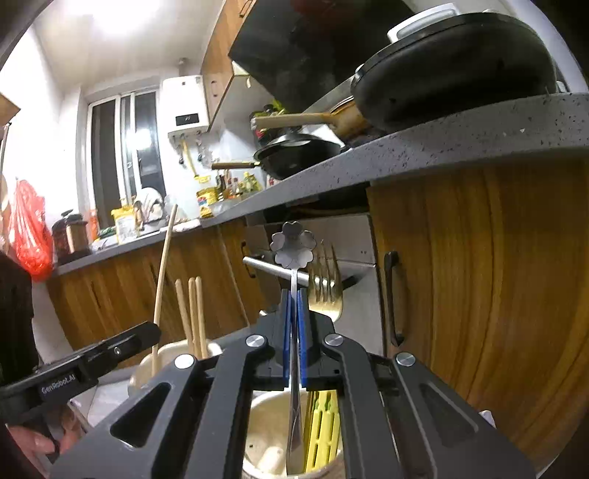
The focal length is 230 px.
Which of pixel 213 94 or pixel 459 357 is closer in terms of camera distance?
pixel 459 357

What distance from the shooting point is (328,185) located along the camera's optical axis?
1.033ft

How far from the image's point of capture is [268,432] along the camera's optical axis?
4.62 inches

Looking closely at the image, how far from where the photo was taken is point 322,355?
0.245ft

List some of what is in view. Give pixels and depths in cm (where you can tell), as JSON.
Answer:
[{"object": "slim metal flower-topped utensil", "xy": [293, 247], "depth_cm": 14.9}, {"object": "gold fork", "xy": [326, 291]}]

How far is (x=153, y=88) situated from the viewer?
1502mm

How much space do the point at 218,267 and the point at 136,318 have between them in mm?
581

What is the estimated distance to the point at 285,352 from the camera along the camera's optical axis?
2.99 inches

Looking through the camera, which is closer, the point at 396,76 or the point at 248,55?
the point at 396,76

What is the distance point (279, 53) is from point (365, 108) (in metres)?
0.937

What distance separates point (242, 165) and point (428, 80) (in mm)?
832

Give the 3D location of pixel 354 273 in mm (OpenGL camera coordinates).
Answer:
(103, -53, -360)

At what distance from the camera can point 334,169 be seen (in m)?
0.295

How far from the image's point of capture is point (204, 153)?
1.648 meters

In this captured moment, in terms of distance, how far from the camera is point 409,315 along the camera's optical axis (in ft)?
0.908

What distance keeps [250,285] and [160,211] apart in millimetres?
884

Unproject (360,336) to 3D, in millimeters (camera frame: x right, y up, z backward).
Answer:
(132, -181, -390)

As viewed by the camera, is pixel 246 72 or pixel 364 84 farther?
pixel 246 72
